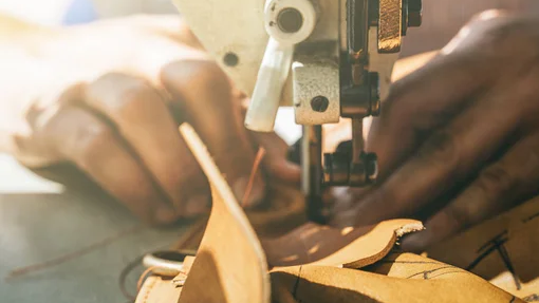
Q1. How much distance separates the camera from the metal screw on machine near 411,11, in cm? Return JSON.
A1. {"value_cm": 27.4}

Q2. How far off is the metal screw on machine near 411,11 from the metal lever near 355,91, in cm? Return JSON.
A2. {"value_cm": 3.3}

Q3. I want to know how far the leather piece near 336,245 is from the camera. [cm] Return JSON.
A3. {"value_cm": 27.9}

Q4. depth from camera for the spot at pixel 137,242
[cm] Return JSON.
A4. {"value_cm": 34.7}

Q5. Estimate the distance between the camera and the metal lever near 355,91. [cm] Return JSON.
A5. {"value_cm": 27.5}

